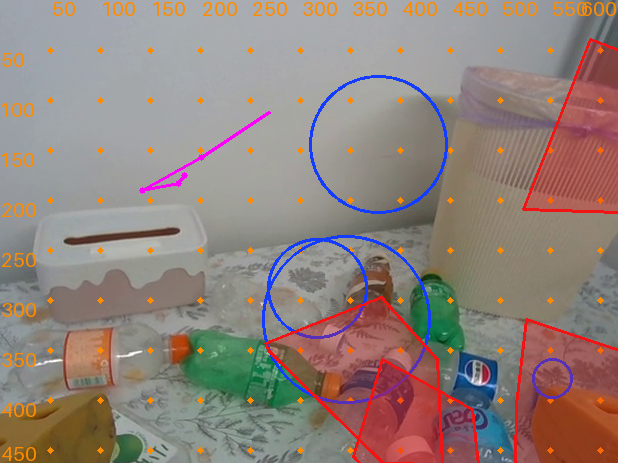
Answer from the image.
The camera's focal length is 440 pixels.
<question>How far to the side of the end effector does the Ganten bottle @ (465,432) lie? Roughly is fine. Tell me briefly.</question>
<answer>Estimate: 13cm to the right.</answer>
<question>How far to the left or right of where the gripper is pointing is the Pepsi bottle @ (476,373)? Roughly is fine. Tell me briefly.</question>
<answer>Should be 16cm to the right.</answer>
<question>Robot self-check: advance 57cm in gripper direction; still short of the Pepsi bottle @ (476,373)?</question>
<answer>No</answer>
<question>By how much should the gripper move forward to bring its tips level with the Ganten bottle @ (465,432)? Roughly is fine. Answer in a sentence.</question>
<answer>It's 22cm.</answer>
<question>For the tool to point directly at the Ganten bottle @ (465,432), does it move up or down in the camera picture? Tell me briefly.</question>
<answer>Down.</answer>
